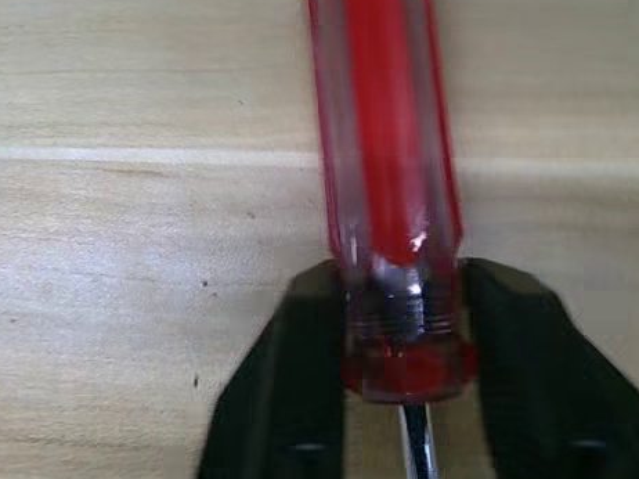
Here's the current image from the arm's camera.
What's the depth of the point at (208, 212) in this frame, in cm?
11.4 cm
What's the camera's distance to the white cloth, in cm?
No white cloth in this image
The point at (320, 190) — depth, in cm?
11.2 cm
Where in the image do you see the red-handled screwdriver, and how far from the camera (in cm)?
(382, 140), 9.1 cm
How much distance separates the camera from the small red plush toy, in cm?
Small red plush toy not visible
